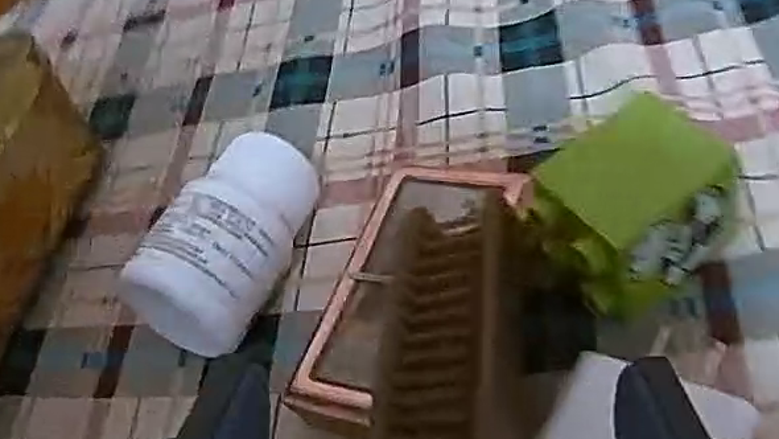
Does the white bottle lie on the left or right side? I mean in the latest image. left
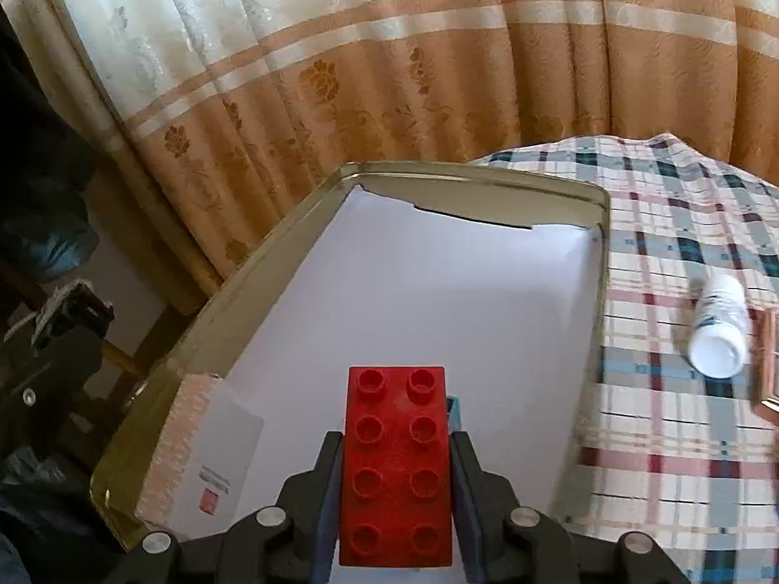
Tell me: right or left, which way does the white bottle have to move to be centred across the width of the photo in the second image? left
